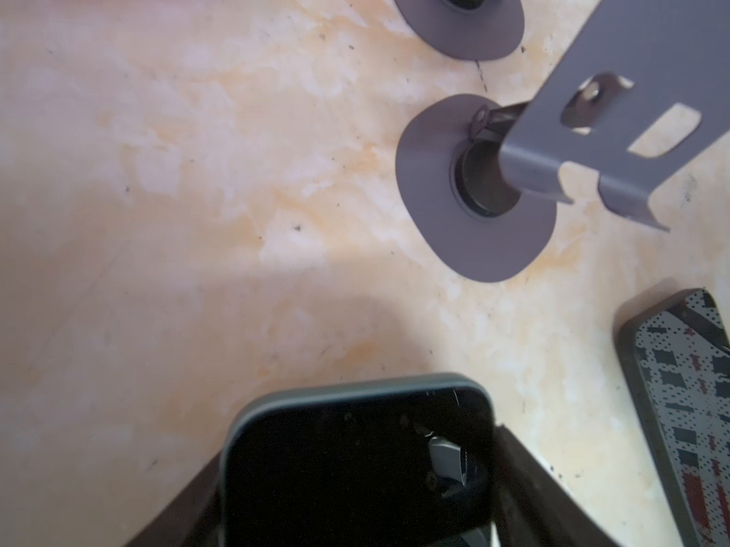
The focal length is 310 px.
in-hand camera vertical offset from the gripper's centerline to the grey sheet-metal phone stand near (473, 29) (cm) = up: 12.0
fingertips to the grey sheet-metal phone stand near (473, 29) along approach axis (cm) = 13.1
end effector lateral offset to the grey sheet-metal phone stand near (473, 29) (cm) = right: 5.4
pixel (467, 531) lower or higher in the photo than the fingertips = lower
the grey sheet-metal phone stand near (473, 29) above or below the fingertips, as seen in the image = above
